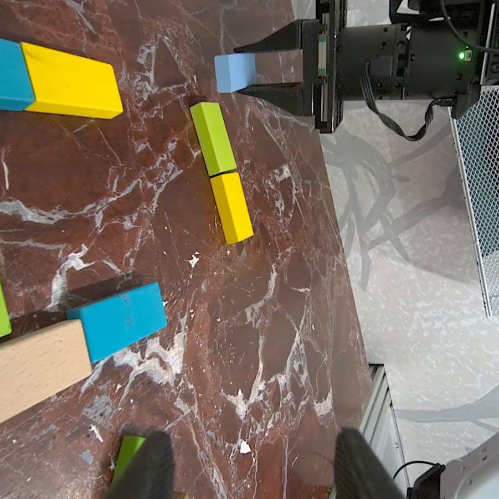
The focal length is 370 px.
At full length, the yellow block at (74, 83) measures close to 0.055 m.
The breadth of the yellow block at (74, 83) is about 0.035 m.
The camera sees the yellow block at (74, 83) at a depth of 0.221 m.
